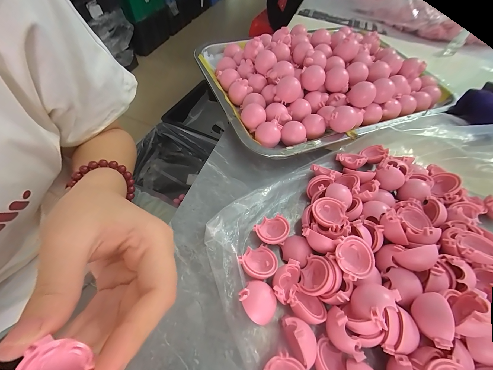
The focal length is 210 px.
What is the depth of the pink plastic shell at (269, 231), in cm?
19.1
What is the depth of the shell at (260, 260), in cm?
17.5
